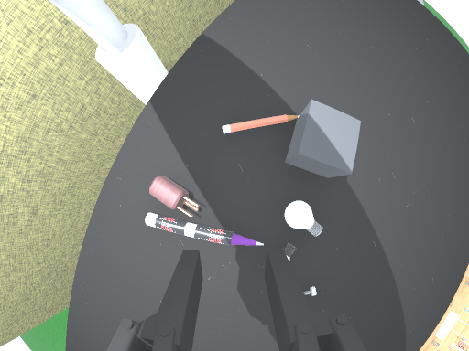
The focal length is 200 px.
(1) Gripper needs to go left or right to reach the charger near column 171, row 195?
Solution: Left.
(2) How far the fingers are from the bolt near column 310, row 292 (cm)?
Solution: 15.6 cm.
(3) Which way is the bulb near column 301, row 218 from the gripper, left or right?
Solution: Right.
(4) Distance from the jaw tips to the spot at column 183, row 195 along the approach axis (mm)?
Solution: 94 mm.
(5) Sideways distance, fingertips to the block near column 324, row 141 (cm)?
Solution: Right by 8.3 cm.
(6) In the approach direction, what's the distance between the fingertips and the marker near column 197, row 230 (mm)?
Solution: 90 mm.
